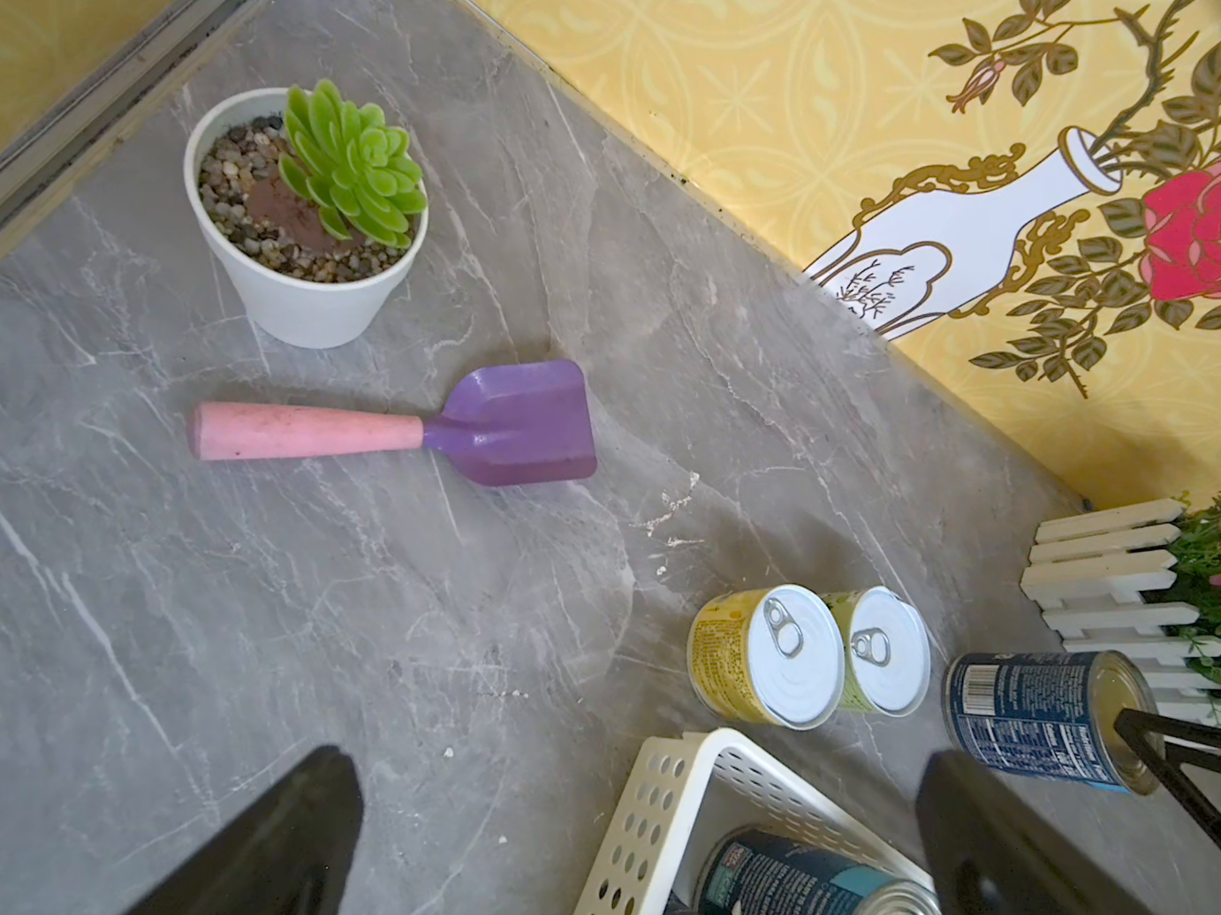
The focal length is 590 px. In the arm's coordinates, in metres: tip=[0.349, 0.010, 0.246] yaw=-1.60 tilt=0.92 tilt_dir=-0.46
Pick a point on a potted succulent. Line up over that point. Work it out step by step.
Potted succulent: at (303, 177)
Spot straight below the gripper: (395, 706)
Gap right in the image ≈ -0.075 m
Gap up in the image ≈ 0.188 m
Image right, in the arm's axes = (cos(yaw), sin(yaw)) = (cos(-1.60), sin(-1.60)) = (-0.029, -1.000)
Image up, in the arm's axes = (-sin(yaw), cos(yaw)) = (1.000, -0.029)
Move = gap right × image right + gap up × image up = -0.075 × (-0.029, -1.000) + 0.188 × (1.000, -0.029) = (0.190, 0.070) m
New position = tip + move = (0.349, 0.010) + (0.190, 0.070) = (0.539, 0.080) m
Length of the move = √(0.190² + 0.070²) = 0.202 m
Already lined up (within 0.02 m)? 0.202 ≥ 0.02, so no
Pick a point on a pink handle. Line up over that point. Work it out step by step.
Pink handle: at (232, 431)
Spot straight below the gripper: (395, 706)
Gap right in the image ≈ -0.087 m
Gap up in the image ≈ 0.110 m
Image right, in the arm's axes = (cos(yaw), sin(yaw)) = (cos(-1.60), sin(-1.60)) = (-0.029, -1.000)
Image up, in the arm's axes = (-sin(yaw), cos(yaw)) = (1.000, -0.029)
Move = gap right × image right + gap up × image up = -0.087 × (-0.029, -1.000) + 0.110 × (1.000, -0.029) = (0.113, 0.084) m
New position = tip + move = (0.349, 0.010) + (0.113, 0.084) = (0.462, 0.094) m
Length of the move = √(0.113² + 0.084²) = 0.141 m
Already lined up (within 0.02 m)? 0.141 ≥ 0.02, so no
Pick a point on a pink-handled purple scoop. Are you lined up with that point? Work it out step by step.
Pink-handled purple scoop: at (510, 431)
Spot straight below the gripper: (395, 706)
Gap right in the image ≈ 0.045 m
Gap up in the image ≈ 0.140 m
Image right, in the arm's axes = (cos(yaw), sin(yaw)) = (cos(-1.60), sin(-1.60)) = (-0.029, -1.000)
Image up, in the arm's axes = (-sin(yaw), cos(yaw)) = (1.000, -0.029)
Move = gap right × image right + gap up × image up = 0.045 × (-0.029, -1.000) + 0.140 × (1.000, -0.029) = (0.139, -0.049) m
New position = tip + move = (0.349, 0.010) + (0.139, -0.049) = (0.488, -0.039) m
Length of the move = √(0.139² + (-0.049)²) = 0.147 m
Lined up (within 0.02 m)? 0.147 ≥ 0.02, so no
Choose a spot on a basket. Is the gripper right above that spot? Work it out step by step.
Basket: at (674, 821)
Spot straight below the gripper: (395, 706)
Gap right in the image ≈ 0.111 m
Gap up in the image ≈ -0.044 m
Image right, in the arm's axes = (cos(yaw), sin(yaw)) = (cos(-1.60), sin(-1.60)) = (-0.029, -1.000)
Image up, in the arm's axes = (-sin(yaw), cos(yaw)) = (1.000, -0.029)
Move = gap right × image right + gap up × image up = 0.111 × (-0.029, -1.000) + (-0.044) × (1.000, -0.029) = (-0.047, -0.110) m
New position = tip + move = (0.349, 0.010) + (-0.047, -0.110) = (0.302, -0.100) m
Length of the move = √((-0.047)² + (-0.110)²) = 0.120 m
Lined up (within 0.02 m)? 0.120 ≥ 0.02, so no
